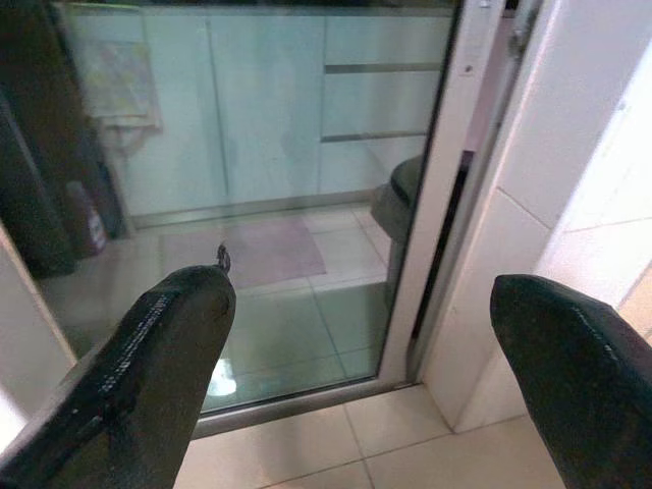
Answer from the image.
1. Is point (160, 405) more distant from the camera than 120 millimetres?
No.
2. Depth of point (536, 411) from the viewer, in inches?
3.3
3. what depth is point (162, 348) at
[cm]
6.6
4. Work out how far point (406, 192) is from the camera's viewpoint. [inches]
28.0
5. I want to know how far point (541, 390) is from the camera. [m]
0.081
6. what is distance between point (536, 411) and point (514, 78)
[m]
0.600
